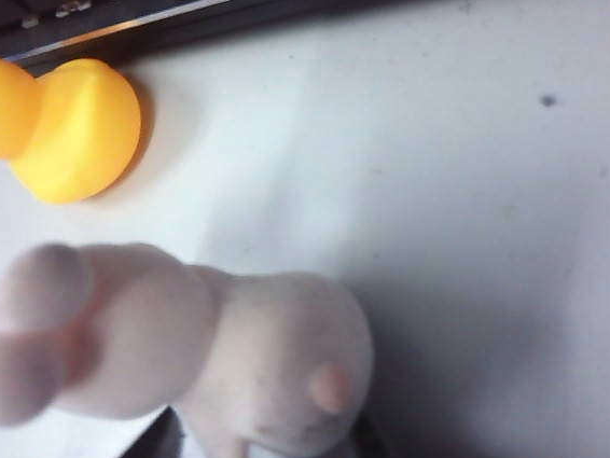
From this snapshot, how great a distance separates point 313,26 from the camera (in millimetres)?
132

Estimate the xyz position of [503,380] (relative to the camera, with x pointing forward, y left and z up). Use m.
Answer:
(0.091, -0.037, -0.028)

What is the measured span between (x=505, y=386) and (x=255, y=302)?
0.161 feet

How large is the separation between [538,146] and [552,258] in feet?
0.07

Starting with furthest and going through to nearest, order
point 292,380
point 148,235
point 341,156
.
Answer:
point 148,235, point 341,156, point 292,380

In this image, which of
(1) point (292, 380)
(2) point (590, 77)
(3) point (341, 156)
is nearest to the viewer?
(1) point (292, 380)

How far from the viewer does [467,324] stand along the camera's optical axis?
9.7 cm

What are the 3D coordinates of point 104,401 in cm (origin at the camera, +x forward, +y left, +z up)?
(7.0, 2.8, -2.4)

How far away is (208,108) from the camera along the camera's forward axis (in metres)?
0.14

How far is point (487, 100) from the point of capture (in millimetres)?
105

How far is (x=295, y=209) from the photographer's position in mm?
121

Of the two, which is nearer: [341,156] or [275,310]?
[275,310]

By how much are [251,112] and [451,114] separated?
5.5 cm

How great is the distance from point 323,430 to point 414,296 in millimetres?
36

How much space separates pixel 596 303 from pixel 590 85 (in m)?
0.04

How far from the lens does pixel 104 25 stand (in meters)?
0.14

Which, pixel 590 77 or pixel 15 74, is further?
pixel 15 74

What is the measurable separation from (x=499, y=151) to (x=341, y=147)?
3.7 cm

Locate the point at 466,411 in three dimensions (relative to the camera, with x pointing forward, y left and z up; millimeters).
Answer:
(93, -30, -34)

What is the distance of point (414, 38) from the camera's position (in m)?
0.12

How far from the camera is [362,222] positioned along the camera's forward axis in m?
0.11

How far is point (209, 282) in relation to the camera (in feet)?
0.28
